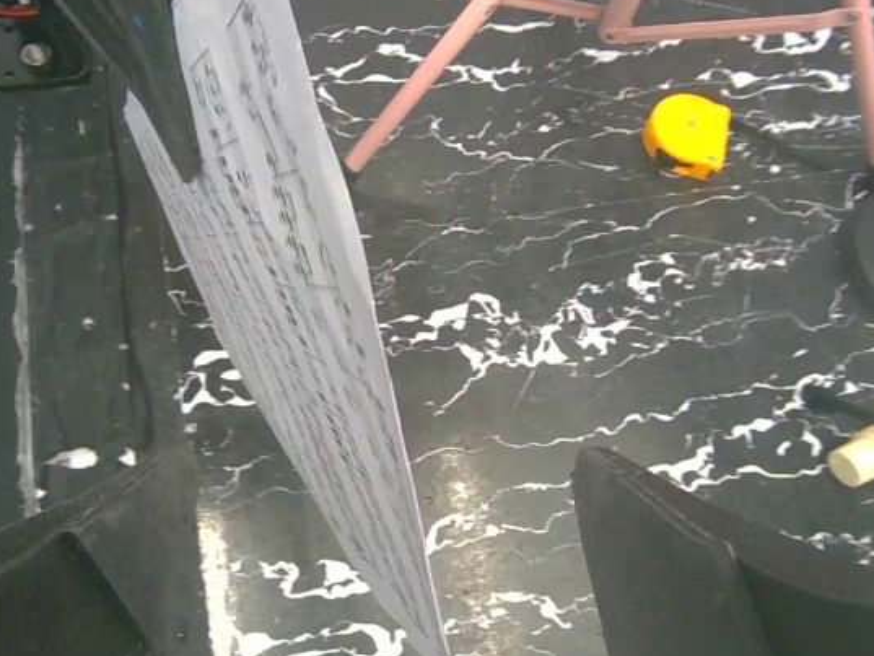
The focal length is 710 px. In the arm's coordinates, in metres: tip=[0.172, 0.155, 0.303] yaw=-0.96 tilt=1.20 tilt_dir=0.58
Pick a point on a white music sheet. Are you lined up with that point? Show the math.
White music sheet: pixel (264, 225)
Spot straight below the gripper: (355, 558)
Offset right in the picture ~ -0.029 m
Offset up in the picture ~ 0.060 m
Picture right, in the arm's axes = (cos(yaw), sin(yaw)) = (cos(-0.96), sin(-0.96)) = (0.574, -0.819)
Picture up, in the arm's axes = (-sin(yaw), cos(yaw)) = (0.819, 0.574)
Move = offset right * picture right + offset up * picture up = -0.029 * (0.574, -0.819) + 0.060 * (0.819, 0.574) = (0.032, 0.058) m
New position = tip + move = (0.172, 0.155) + (0.032, 0.058) = (0.204, 0.213) m
Distance to move = sqrt(0.032**2 + 0.058**2) = 0.066 m
Lined up (within 0.02 m)? 0.066 >= 0.02, so no
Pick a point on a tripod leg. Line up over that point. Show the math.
Tripod leg: pixel (433, 62)
Spot straight below the gripper: (355, 558)
Offset right in the picture ~ 0.044 m
Offset up in the picture ~ 0.279 m
Picture right, in the arm's axes = (cos(yaw), sin(yaw)) = (cos(-0.96), sin(-0.96)) = (0.574, -0.819)
Picture up, in the arm's axes = (-sin(yaw), cos(yaw)) = (0.819, 0.574)
Move = offset right * picture right + offset up * picture up = 0.044 * (0.574, -0.819) + 0.279 * (0.819, 0.574) = (0.254, 0.124) m
New position = tip + move = (0.172, 0.155) + (0.254, 0.124) = (0.426, 0.279) m
Distance to move = sqrt(0.254**2 + 0.124**2) = 0.283 m
Lined up before the move (within 0.02 m)? 0.283 >= 0.02, so no
